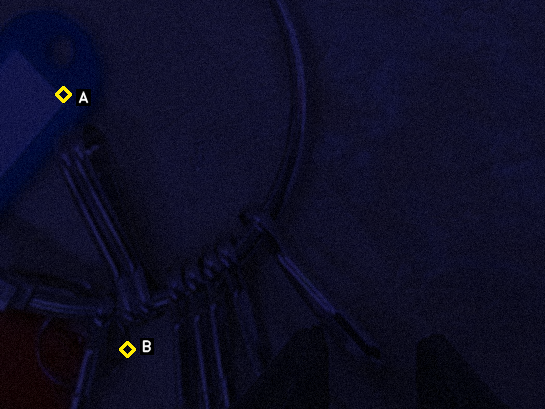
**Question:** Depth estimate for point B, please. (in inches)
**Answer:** roughly 6.7 inches

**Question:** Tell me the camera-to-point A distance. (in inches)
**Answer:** roughly 6.3 inches

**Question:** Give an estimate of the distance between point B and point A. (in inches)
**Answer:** roughly 2.1 inches

